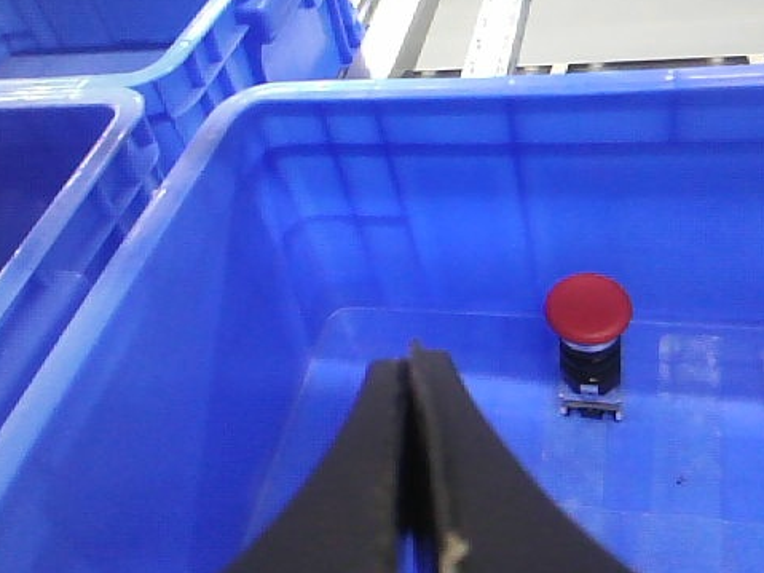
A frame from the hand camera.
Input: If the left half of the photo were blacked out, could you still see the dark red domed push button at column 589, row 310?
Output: Yes
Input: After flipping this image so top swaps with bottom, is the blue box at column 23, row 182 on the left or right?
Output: Left
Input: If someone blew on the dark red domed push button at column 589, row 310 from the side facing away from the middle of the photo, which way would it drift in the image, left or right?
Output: Left
